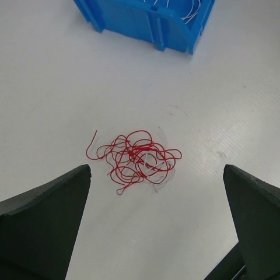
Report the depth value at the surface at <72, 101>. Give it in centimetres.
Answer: 45.9 centimetres
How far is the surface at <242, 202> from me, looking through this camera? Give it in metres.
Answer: 0.112 metres
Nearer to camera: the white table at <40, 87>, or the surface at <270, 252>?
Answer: The surface at <270, 252>
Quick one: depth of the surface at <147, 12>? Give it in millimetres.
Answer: 340 millimetres
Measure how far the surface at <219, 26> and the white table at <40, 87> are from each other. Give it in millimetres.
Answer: 371 millimetres
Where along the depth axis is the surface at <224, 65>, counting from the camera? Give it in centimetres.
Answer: 41.3 centimetres
